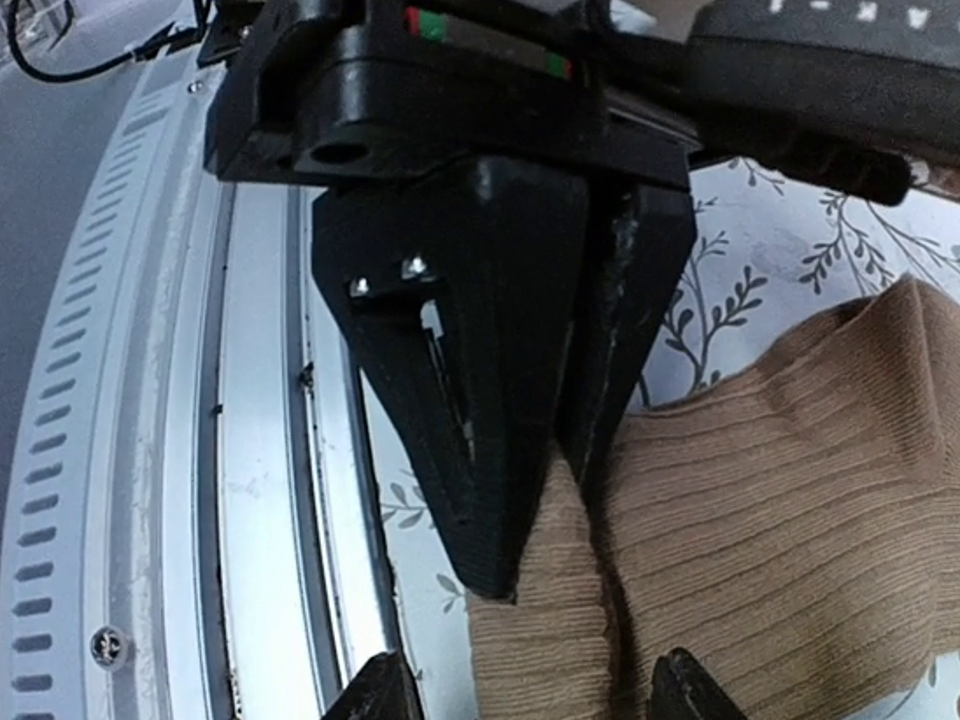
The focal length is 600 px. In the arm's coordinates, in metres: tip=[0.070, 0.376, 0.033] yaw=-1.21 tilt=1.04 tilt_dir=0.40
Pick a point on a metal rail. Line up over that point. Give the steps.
Metal rail: at (219, 482)
Going straight down, the gripper lands at: (529, 678)
Offset right in the image ≈ -0.084 m
Offset up in the image ≈ 0.050 m
Image right, in the arm's axes = (cos(yaw), sin(yaw)) = (cos(-1.21), sin(-1.21)) = (0.353, -0.936)
Image up, in the arm's axes = (-sin(yaw), cos(yaw)) = (0.936, 0.353)
Move = offset right × image right + offset up × image up = -0.084 × (0.353, -0.936) + 0.050 × (0.936, 0.353) = (0.017, 0.096) m
Goal = tip + move = (0.070, 0.376) + (0.017, 0.096) = (0.087, 0.472) m
Length of the move = √(0.017² + 0.096²) = 0.097 m
Lined up before the move (within 0.02 m)? 0.097 ≥ 0.02, so no
